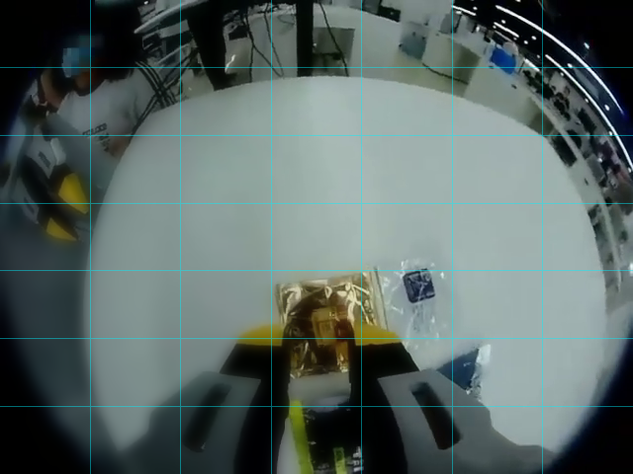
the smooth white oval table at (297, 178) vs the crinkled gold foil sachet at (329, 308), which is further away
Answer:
smooth white oval table
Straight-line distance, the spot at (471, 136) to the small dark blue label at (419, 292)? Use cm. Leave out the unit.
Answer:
27.0
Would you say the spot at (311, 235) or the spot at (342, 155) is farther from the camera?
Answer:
spot at (342, 155)
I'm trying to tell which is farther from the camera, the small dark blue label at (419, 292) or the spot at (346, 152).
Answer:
spot at (346, 152)
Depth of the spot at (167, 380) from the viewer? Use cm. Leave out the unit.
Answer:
10.1
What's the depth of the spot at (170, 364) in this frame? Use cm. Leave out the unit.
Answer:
10.8
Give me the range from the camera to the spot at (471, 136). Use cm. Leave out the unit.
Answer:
23.4
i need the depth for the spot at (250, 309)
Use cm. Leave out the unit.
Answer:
13.2
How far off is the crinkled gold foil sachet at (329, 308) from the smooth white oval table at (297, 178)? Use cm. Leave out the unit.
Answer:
11.1
